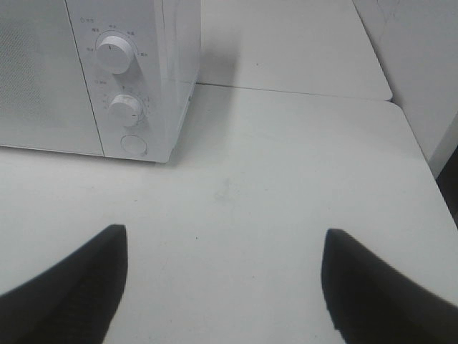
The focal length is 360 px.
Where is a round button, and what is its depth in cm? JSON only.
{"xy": [115, 55], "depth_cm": 38.7}
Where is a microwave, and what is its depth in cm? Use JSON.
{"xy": [99, 74], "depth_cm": 42.3}
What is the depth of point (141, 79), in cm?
42.2
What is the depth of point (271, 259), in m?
0.419
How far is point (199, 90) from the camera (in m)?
0.672
